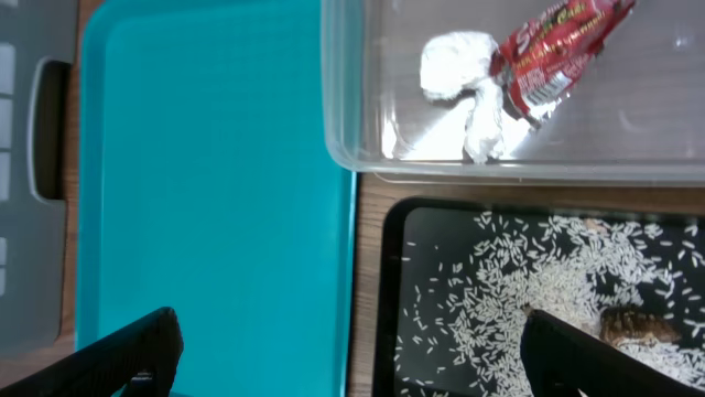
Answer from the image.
the brown food scrap at (628, 323) offset from gripper (L/R) ... 0.183m to the right
gripper approach distance the brown food scrap at (628, 323) ... 0.107m
fingertips → the black tray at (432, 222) ... 0.205m
